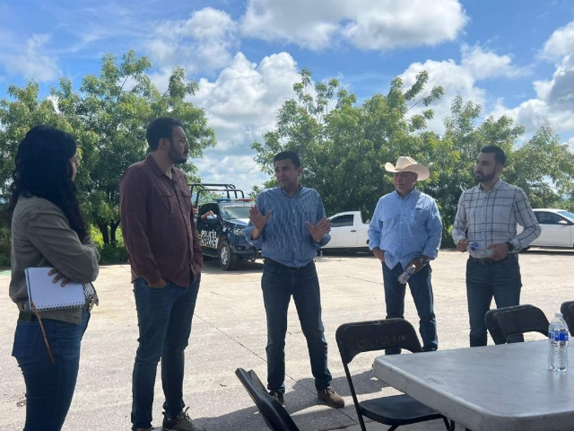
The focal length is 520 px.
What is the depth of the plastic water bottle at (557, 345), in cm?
235.9
